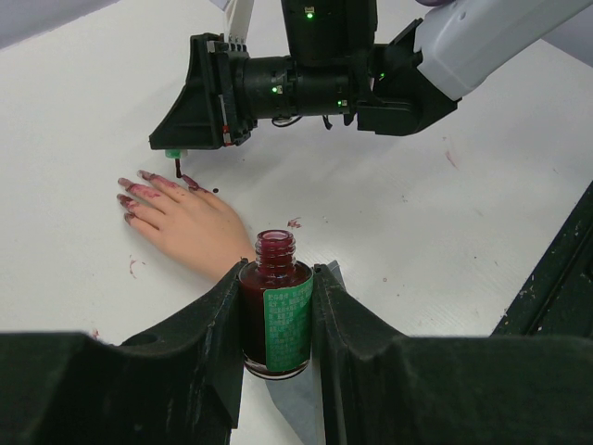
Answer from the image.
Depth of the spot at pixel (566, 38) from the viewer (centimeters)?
60.0 cm

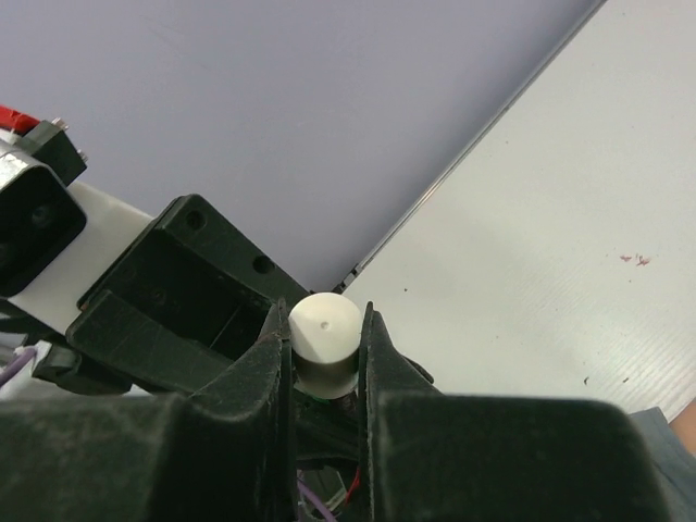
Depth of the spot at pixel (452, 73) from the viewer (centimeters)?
65.6 cm

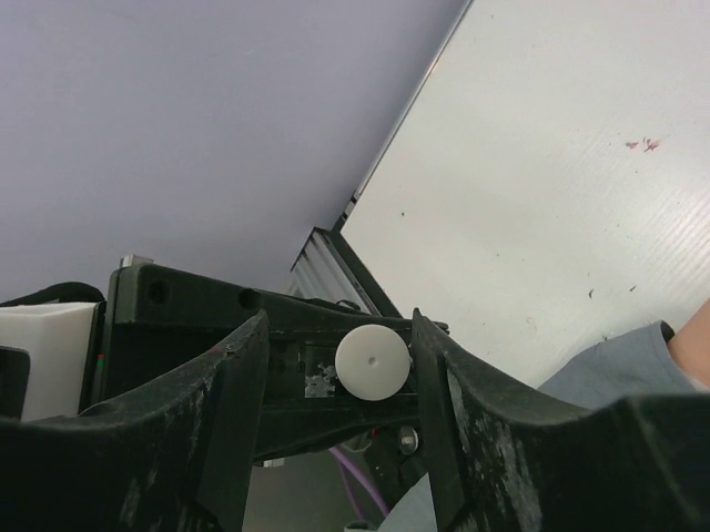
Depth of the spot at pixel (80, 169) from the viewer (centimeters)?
52.4 cm

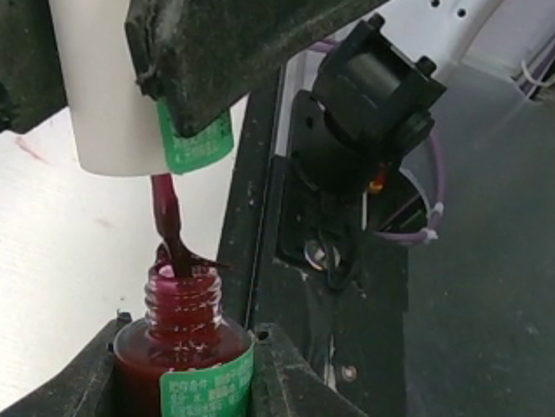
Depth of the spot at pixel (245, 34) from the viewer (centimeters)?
8.7 cm

